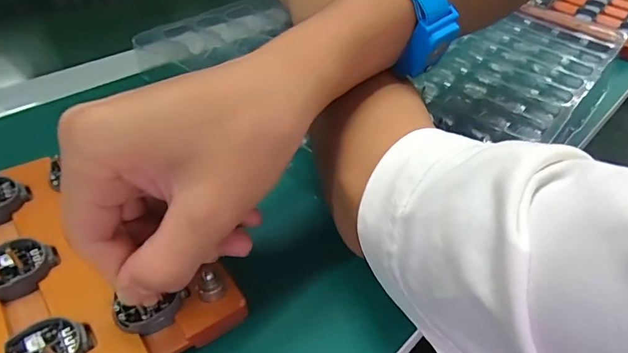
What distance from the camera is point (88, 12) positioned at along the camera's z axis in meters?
1.091

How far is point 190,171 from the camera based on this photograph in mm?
155

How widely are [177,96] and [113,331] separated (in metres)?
0.106

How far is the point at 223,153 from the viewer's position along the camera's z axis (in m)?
0.156

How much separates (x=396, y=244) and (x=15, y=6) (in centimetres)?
107.9

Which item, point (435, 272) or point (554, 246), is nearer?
point (554, 246)

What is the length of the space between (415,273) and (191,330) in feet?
0.338

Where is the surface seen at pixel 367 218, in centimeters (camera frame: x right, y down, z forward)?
(2.2, 1.7, 17.2)

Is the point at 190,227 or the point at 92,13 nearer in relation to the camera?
the point at 190,227

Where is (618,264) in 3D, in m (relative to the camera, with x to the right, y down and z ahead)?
(0.073, 0.021, 0.094)

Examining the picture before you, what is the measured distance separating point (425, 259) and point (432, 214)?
16mm

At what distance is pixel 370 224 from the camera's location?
0.560ft

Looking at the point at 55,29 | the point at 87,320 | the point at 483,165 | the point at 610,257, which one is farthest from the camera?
the point at 55,29

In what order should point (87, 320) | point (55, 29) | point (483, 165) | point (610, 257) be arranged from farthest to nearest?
point (55, 29) > point (87, 320) > point (483, 165) > point (610, 257)

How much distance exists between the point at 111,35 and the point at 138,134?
49.40 inches

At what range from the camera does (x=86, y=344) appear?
7.39 inches

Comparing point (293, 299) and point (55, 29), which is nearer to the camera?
point (293, 299)

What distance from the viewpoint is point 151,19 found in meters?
1.283

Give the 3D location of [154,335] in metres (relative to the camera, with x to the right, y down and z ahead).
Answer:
(-0.068, 0.069, 0.196)

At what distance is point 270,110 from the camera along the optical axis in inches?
6.31

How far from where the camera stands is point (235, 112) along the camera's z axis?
0.159 metres

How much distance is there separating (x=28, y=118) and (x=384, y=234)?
28.8cm

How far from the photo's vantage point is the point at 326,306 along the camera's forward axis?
0.217m
